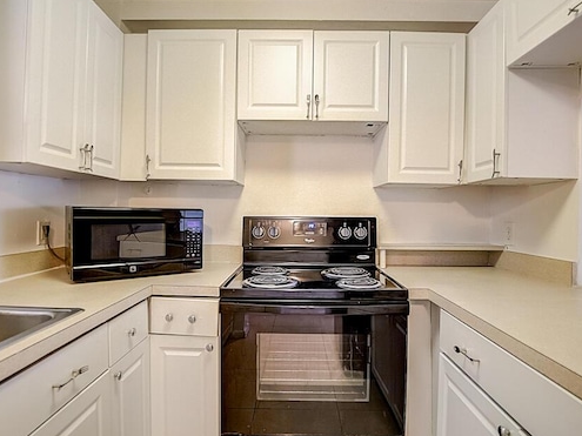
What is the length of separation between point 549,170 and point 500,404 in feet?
3.35

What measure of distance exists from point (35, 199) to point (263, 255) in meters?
1.15

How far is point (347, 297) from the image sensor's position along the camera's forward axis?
140 cm

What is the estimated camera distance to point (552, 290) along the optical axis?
52.5 inches

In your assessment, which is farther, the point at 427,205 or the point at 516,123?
the point at 427,205

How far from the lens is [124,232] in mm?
1520

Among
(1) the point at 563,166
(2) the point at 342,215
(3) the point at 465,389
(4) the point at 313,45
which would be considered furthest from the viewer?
(2) the point at 342,215

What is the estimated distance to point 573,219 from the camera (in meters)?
1.43

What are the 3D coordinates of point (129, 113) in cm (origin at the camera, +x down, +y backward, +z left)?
(-54, -177, 84)

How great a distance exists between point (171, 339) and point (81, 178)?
1043 millimetres

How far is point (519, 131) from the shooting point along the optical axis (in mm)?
1419

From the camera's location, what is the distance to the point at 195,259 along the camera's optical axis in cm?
168

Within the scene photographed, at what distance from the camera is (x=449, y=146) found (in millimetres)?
1727

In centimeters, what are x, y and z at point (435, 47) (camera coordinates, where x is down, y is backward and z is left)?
(-86, -171, -73)

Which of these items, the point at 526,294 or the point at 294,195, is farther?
the point at 294,195

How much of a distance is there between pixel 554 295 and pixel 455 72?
113cm

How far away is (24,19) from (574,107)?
2130mm

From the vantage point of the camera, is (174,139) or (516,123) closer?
(516,123)

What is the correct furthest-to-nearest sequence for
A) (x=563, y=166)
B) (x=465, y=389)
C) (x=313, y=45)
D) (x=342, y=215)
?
(x=342, y=215) > (x=313, y=45) > (x=563, y=166) > (x=465, y=389)

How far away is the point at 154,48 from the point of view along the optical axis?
174 cm

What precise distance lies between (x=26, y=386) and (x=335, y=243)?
1.45m

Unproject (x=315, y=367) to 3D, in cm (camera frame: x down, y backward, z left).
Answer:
(63, -143, -10)

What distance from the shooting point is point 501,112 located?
144 centimetres
